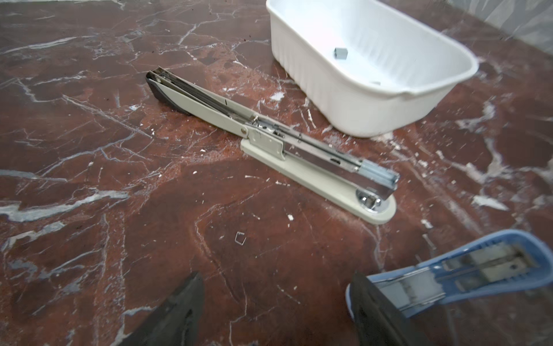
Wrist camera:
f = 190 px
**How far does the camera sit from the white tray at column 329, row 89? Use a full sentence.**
The distance between the lens and the white tray at column 329, row 89 is 7.8 inches.

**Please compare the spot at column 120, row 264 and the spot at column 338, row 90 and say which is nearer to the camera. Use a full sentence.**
In the comparison between the spot at column 120, row 264 and the spot at column 338, row 90, the closer to the camera is the spot at column 120, row 264.

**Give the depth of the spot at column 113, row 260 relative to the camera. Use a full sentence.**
The spot at column 113, row 260 sits 5.5 inches from the camera.

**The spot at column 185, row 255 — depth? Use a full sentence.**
The camera is separated from the spot at column 185, row 255 by 5.6 inches.

